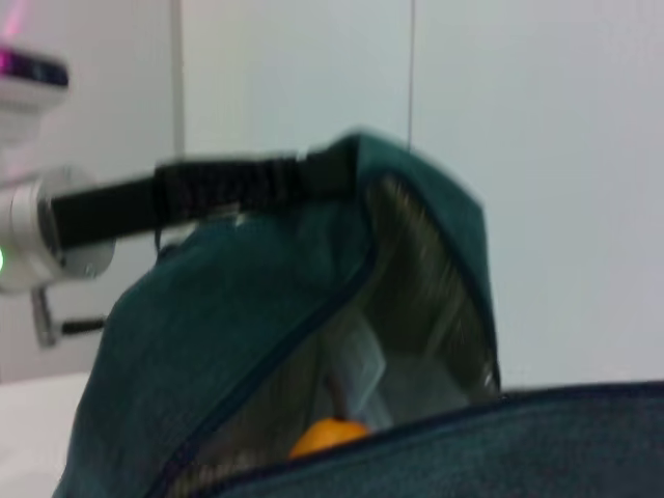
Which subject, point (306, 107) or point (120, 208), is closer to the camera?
point (120, 208)

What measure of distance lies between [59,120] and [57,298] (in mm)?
346

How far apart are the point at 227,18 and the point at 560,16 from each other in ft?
2.113

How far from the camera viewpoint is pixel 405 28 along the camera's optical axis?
2.065 feet

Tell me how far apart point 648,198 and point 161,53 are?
104.8cm

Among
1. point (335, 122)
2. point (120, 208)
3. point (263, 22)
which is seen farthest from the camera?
point (263, 22)

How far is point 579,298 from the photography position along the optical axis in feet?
1.628

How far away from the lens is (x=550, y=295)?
51.9 centimetres

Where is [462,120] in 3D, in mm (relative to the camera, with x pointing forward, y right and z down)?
(579, 113, -120)

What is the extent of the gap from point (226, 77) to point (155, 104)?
30.3cm

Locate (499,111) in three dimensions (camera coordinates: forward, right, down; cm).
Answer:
(54.1, 13.8, -12.0)

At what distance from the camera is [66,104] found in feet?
3.949

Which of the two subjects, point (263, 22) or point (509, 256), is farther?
point (263, 22)

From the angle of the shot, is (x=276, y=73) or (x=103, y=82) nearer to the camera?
(x=276, y=73)

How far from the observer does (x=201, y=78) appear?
1.120m

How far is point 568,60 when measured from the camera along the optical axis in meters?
0.480

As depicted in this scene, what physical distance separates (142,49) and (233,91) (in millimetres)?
344

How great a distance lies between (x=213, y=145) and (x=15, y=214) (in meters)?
0.828

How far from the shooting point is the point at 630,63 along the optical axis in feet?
1.441

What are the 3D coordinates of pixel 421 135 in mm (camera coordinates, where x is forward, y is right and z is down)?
(627, 83, -116)

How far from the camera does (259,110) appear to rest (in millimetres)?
927

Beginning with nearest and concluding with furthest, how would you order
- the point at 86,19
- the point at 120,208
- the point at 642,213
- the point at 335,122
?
the point at 120,208 < the point at 642,213 < the point at 335,122 < the point at 86,19

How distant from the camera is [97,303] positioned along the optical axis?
4.216ft
